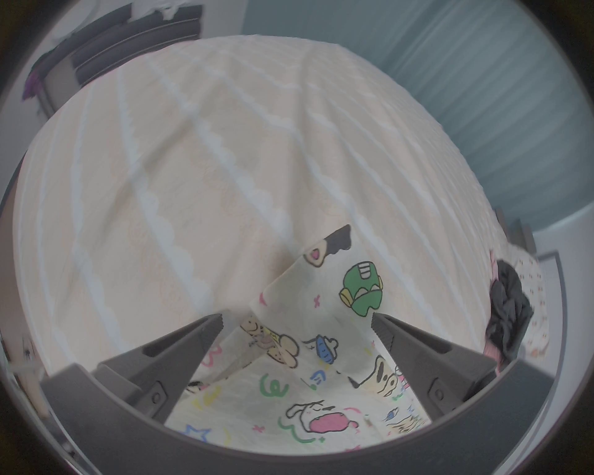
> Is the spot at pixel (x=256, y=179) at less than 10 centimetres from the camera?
no
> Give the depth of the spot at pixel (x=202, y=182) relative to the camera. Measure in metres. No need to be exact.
0.12 metres
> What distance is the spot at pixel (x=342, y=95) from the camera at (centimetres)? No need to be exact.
24 centimetres
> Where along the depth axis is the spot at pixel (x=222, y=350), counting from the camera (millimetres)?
89 millimetres
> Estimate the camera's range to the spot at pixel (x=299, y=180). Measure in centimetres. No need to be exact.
14 centimetres
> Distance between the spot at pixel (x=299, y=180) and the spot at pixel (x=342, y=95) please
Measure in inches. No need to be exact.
11 inches
